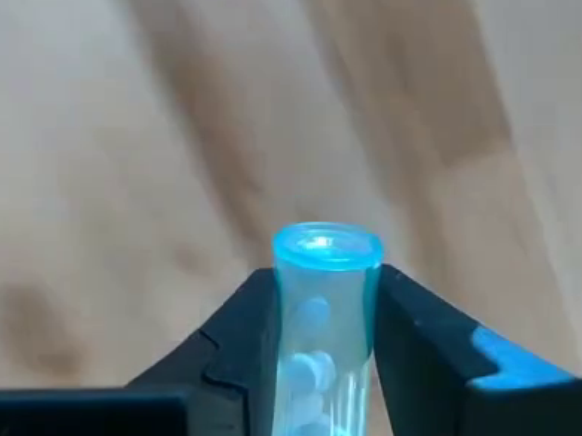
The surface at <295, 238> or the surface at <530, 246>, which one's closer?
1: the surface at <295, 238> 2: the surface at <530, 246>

1

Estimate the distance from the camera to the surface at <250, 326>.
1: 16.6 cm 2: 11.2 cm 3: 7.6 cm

3

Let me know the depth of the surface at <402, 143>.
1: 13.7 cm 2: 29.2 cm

1

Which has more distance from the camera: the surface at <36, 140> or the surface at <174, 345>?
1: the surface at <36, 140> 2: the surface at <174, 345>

2

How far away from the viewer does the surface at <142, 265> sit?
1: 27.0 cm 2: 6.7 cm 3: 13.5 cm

3

